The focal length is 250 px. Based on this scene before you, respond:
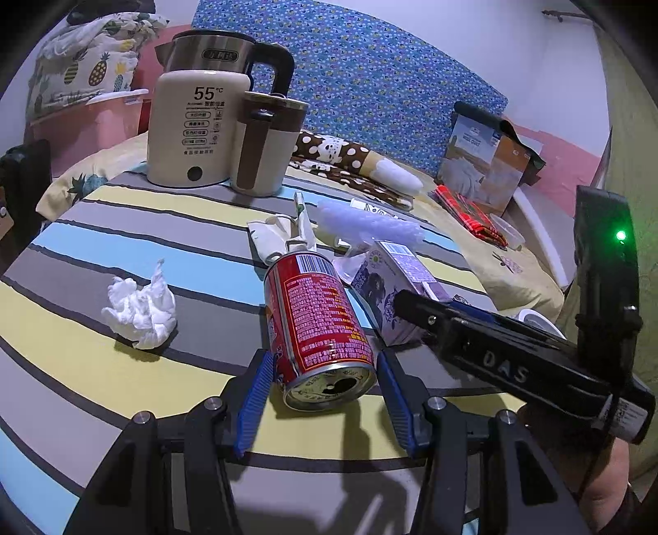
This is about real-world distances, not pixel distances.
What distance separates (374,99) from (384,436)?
1.470 metres

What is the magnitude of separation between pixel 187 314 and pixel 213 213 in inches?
5.61

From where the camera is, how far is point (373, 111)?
112.3 cm

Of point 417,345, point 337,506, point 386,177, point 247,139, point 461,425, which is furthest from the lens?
point 386,177

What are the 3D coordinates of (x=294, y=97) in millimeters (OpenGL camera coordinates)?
(-168, 994, -1038)

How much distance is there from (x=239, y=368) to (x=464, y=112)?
5.097ft

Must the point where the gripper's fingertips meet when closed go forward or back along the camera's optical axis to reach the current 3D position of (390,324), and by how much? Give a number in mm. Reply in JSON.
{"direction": "forward", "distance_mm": 49}

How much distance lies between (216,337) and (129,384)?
0.064 m

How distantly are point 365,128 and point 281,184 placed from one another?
45.94 inches

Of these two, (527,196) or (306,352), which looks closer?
(306,352)

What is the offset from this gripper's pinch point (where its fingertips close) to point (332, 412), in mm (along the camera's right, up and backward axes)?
(4, -37, -5)

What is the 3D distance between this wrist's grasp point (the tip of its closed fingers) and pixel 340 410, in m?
0.039

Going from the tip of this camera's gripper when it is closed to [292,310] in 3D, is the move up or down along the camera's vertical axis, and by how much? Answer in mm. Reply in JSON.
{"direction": "up", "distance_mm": 24}

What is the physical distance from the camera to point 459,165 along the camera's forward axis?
45.03 inches

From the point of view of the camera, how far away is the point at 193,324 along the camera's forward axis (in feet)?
0.482

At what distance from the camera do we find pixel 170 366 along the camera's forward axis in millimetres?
121

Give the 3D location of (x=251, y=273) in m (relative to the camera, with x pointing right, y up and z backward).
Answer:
(-0.061, 0.012, -0.200)

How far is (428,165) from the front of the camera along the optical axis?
134.8 cm

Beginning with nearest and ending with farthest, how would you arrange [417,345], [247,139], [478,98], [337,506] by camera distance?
[337,506]
[417,345]
[247,139]
[478,98]

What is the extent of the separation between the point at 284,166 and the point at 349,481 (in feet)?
1.107

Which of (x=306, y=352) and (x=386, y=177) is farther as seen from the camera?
(x=386, y=177)

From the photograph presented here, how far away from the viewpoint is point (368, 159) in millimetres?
667

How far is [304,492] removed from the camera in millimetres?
95

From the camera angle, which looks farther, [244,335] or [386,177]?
[386,177]

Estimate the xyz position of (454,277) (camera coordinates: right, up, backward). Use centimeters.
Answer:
(17.6, 1.6, -31.9)

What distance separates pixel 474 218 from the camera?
835mm

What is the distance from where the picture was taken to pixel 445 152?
1.277 meters
